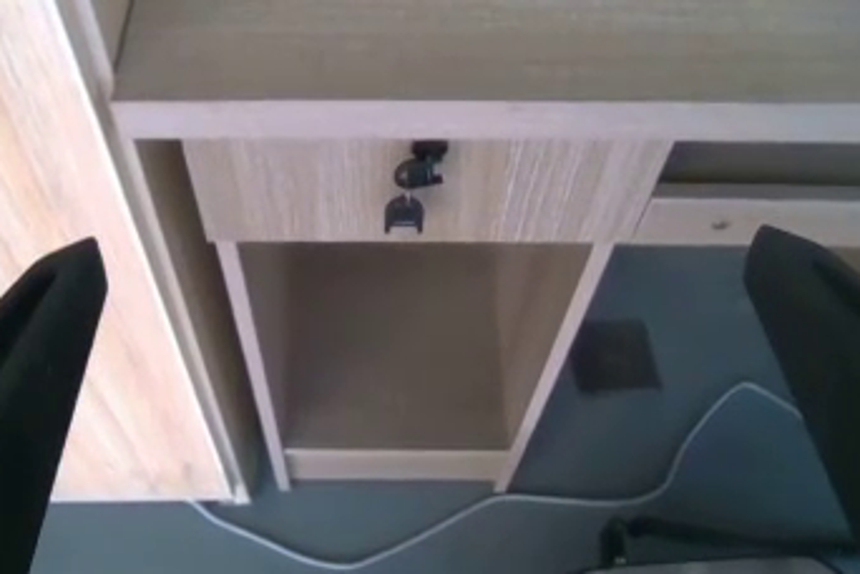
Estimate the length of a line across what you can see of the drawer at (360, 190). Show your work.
Actual span ≈ 28.4 cm
Endpoints: (197, 190), (650, 190)
Span in the image = 650 − 197 = 453 px
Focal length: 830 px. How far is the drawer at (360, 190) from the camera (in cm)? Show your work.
Distance = focal length × actual span ÷ span in the image = 830 × 28.4 ÷ 453 = 52.0 cm
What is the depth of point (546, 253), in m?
0.75
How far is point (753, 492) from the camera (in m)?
1.04
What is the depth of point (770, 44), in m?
0.46
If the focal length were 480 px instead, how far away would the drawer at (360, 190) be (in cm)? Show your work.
Distance = focal length × actual span ÷ span in the image = 480 × 28.4 ÷ 453 = 30.1 cm
